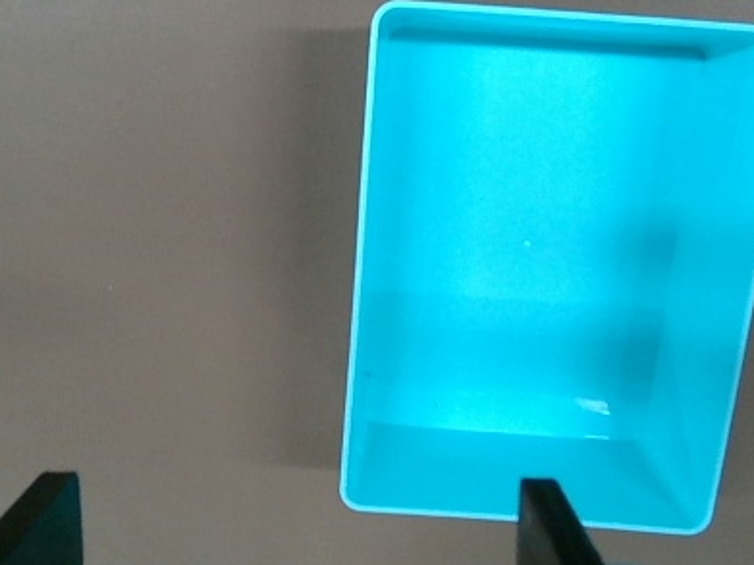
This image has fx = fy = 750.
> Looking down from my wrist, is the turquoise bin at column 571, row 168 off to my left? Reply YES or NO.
NO.
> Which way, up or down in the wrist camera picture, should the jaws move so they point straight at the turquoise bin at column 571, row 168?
Up.
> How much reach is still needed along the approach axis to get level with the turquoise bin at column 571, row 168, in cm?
37.2 centimeters.
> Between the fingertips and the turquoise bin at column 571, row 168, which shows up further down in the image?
The fingertips.
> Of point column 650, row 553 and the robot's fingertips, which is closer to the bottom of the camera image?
Point column 650, row 553.
